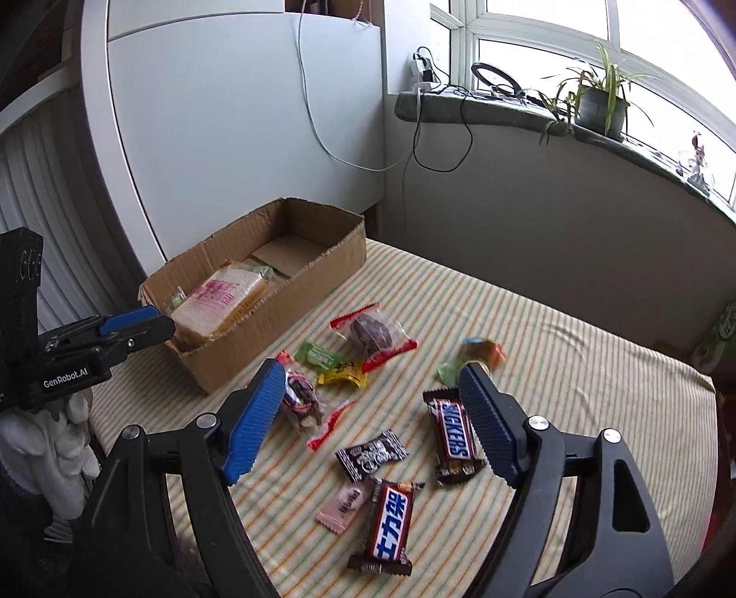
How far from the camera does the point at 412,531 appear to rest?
14.4cm

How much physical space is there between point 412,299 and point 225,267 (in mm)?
226

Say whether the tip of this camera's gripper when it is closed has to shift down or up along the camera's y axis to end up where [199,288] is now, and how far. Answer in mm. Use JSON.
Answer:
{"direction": "up", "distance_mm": 39}

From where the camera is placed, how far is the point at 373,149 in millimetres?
677

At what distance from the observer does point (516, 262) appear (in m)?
0.663

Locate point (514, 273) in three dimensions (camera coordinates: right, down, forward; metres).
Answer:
(0.386, -0.044, 0.684)

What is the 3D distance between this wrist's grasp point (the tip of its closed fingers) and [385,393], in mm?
119

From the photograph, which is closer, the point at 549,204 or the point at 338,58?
the point at 338,58

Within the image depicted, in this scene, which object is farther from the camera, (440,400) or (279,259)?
(279,259)

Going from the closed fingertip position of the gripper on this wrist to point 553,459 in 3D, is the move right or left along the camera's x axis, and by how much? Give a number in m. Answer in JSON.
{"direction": "right", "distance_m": 0.047}

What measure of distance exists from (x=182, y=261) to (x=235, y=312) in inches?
5.06

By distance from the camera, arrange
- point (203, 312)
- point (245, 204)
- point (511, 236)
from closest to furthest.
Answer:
point (203, 312)
point (245, 204)
point (511, 236)

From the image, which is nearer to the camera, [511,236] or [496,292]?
[496,292]

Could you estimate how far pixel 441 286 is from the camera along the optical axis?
0.333 metres

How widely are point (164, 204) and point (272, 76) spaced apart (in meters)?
0.275

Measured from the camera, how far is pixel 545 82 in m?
0.818

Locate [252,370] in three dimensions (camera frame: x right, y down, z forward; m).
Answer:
(-0.113, 0.077, 0.250)

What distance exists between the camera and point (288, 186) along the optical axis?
0.505 meters

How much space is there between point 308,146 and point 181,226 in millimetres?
293

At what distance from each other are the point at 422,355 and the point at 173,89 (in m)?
0.459

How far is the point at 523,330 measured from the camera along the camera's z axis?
277 millimetres

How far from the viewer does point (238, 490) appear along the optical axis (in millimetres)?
164

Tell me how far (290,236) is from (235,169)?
150 mm

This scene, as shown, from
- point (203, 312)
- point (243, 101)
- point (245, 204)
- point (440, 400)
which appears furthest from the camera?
point (245, 204)

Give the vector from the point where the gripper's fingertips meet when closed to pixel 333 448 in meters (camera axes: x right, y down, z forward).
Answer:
(-0.029, 0.087, 0.067)

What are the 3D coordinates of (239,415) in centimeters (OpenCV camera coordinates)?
(-4.0, 3.9, 7.5)

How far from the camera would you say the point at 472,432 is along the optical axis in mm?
190
